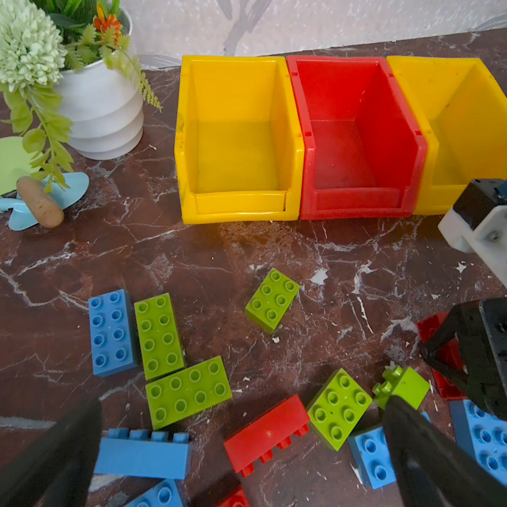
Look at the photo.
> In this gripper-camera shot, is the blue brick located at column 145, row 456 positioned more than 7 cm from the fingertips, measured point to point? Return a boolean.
True
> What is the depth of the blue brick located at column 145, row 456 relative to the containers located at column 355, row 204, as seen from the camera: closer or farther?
closer
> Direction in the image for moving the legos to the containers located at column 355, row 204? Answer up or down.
up
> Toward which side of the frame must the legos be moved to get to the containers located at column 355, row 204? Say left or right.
right
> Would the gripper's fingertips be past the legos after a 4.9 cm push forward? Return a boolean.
False
